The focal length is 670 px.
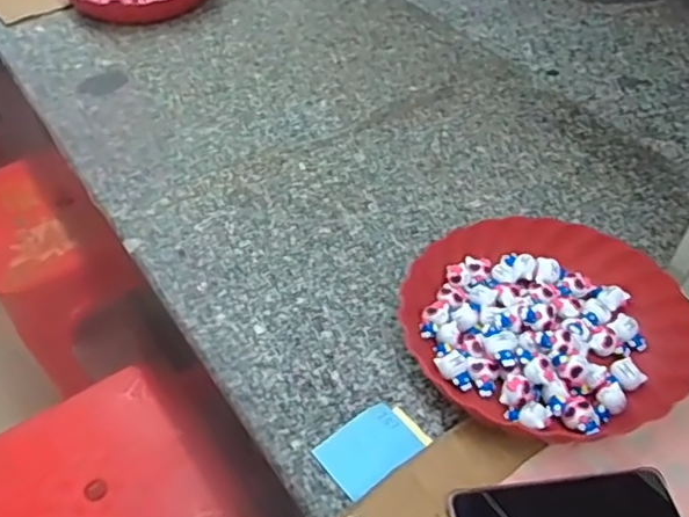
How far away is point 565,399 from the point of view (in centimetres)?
54.1

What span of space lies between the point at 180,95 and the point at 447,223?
1.373 ft

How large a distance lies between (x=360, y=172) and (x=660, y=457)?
44.0 centimetres

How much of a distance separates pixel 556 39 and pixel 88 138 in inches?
27.37

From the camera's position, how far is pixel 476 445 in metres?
0.541

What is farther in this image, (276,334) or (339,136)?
(339,136)

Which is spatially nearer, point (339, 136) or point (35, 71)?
point (339, 136)

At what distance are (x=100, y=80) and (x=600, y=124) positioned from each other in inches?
26.61

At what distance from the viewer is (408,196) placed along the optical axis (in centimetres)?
77.3

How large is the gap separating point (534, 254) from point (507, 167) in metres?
0.168

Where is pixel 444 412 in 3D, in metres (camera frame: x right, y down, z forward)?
(0.085, 0.130, 0.572)

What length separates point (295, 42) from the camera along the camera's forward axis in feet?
3.359

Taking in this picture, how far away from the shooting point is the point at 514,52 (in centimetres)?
100.5

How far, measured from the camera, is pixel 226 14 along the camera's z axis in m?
1.081

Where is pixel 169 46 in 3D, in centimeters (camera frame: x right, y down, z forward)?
(-26.1, -31.7, 100.6)

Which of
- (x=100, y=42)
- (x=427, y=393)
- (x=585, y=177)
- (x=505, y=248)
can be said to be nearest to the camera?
(x=427, y=393)

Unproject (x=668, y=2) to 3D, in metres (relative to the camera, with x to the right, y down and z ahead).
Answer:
(0.534, -0.421, 1.117)

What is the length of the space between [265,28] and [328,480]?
75.3 cm

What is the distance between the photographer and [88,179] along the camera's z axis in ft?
2.600

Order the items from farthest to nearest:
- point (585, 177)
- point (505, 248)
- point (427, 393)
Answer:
point (585, 177), point (505, 248), point (427, 393)

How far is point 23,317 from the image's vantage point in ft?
3.435

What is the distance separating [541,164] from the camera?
0.816m
